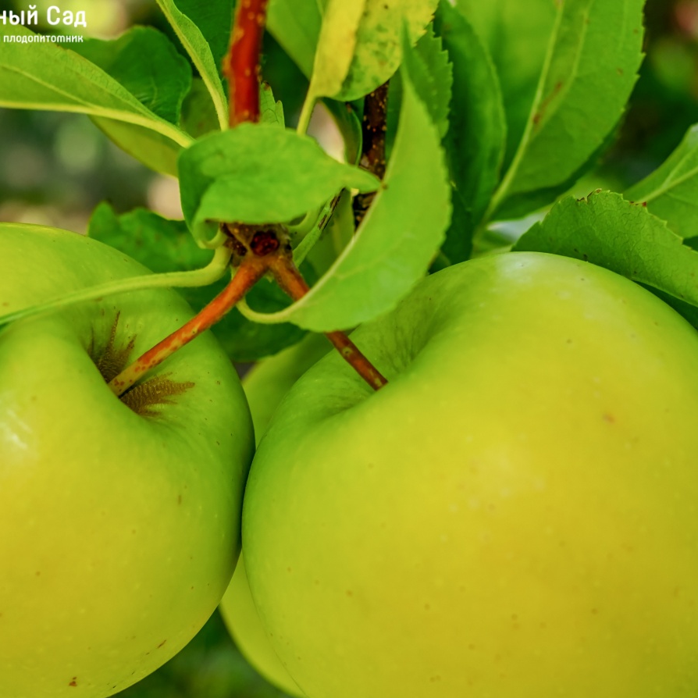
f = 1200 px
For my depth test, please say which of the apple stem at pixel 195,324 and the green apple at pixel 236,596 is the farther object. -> the green apple
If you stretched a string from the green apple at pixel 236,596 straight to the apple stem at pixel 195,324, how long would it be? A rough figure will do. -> ~7 cm
